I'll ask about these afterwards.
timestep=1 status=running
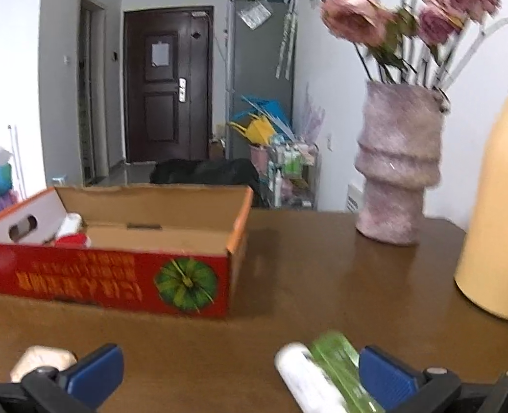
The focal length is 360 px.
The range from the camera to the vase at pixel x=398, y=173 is 0.49 m.
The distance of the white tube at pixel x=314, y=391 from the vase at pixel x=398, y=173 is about 0.36 m.
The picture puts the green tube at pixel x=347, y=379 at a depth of 0.23 m.
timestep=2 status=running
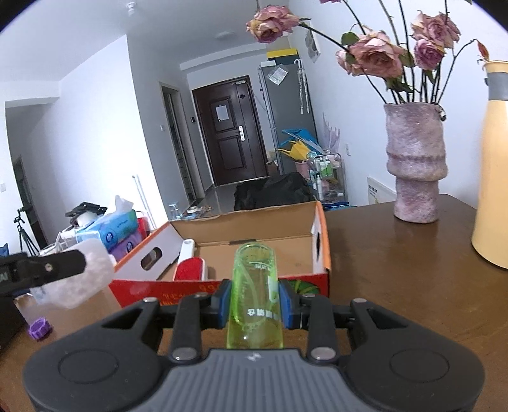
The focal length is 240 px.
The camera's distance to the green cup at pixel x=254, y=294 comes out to 0.12 m.
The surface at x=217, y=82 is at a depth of 4.02 m.
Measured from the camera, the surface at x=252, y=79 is 4.00 m away.
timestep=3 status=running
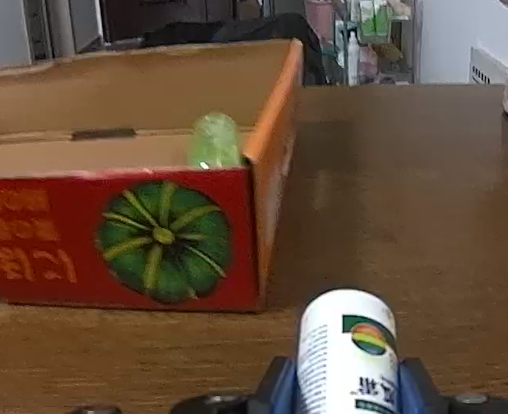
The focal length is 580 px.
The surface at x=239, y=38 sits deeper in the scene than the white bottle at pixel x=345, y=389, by 1.39 m.
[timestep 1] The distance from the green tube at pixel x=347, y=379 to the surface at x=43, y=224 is 0.48 m.
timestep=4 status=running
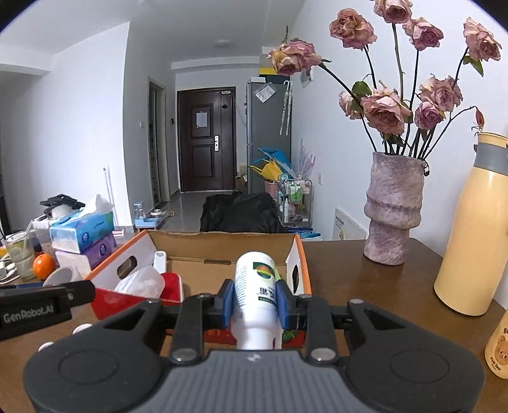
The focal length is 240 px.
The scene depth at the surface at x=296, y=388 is 0.04 m.
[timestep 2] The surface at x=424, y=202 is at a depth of 0.38 m.
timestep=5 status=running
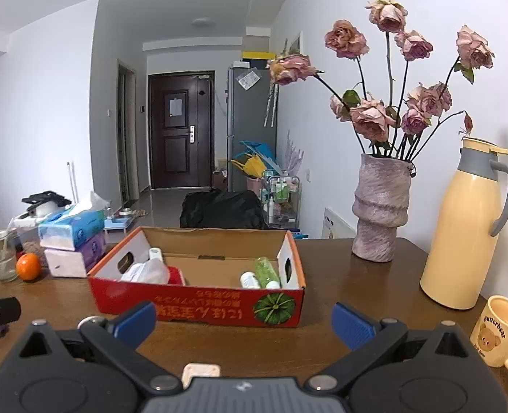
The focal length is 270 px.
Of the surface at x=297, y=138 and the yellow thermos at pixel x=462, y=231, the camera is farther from the surface at x=297, y=138.
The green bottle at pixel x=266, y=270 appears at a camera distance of 0.49 m.
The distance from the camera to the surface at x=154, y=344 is 0.32 m.
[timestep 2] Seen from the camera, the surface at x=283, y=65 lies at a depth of 2.43 m.
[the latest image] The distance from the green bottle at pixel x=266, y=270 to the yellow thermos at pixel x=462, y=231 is 0.38 m.
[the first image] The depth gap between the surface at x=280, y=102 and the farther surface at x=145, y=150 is 1.75 m.
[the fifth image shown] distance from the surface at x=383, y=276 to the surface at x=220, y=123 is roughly 4.57 m
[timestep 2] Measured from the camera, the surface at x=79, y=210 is 0.48 m away.
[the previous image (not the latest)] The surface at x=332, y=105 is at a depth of 1.42 m.
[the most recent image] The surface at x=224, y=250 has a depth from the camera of 0.59 m.
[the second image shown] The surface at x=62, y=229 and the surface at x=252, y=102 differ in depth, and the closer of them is the surface at x=62, y=229.
